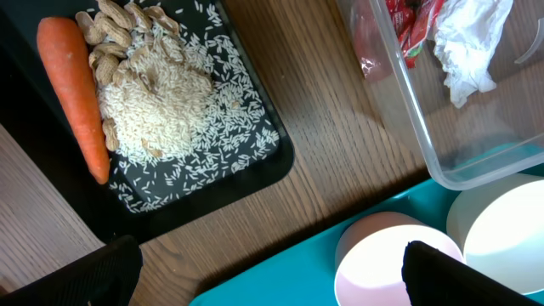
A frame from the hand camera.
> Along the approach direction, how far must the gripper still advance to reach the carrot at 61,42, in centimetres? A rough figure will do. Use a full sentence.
Measured along the approach axis, the fingertips are short of the carrot at 61,42 by 14 centimeters.
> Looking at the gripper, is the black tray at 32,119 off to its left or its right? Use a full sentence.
The black tray at 32,119 is positioned to the gripper's left.
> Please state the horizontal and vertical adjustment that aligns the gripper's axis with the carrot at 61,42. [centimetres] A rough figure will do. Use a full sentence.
To line the gripper up with the carrot at 61,42 in its own frame, it should move 15 centimeters to the left and 6 centimeters up.
